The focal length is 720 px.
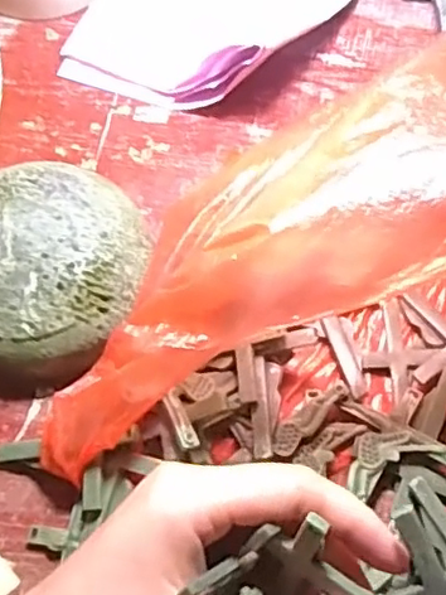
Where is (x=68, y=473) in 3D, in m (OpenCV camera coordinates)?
(-0.065, 0.075, 0.316)

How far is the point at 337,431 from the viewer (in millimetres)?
332

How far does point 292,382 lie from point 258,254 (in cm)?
6.5

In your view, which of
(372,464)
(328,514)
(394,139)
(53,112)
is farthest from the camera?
(53,112)

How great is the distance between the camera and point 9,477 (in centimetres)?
33.7

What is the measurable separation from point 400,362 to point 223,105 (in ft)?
0.583

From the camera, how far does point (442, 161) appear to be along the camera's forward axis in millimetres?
269

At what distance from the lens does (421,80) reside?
293mm

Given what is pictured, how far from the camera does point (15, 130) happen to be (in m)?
0.413

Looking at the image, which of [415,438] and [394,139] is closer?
[394,139]

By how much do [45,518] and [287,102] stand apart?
254mm

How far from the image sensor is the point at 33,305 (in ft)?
1.091

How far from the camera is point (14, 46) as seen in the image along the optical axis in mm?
435

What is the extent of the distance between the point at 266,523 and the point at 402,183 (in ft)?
0.437

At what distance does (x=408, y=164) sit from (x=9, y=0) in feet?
0.910

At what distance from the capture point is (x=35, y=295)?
33.4 cm

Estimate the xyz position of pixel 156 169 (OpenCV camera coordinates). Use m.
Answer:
(-0.035, -0.070, 0.399)

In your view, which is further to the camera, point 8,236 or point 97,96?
point 97,96

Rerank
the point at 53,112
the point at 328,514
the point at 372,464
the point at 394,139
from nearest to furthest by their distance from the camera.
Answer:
the point at 328,514 < the point at 394,139 < the point at 372,464 < the point at 53,112

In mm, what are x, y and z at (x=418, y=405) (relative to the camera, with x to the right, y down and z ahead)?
(90, 49, 328)

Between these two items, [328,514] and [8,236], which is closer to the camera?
[328,514]

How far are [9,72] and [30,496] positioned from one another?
242 millimetres

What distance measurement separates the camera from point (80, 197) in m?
0.353
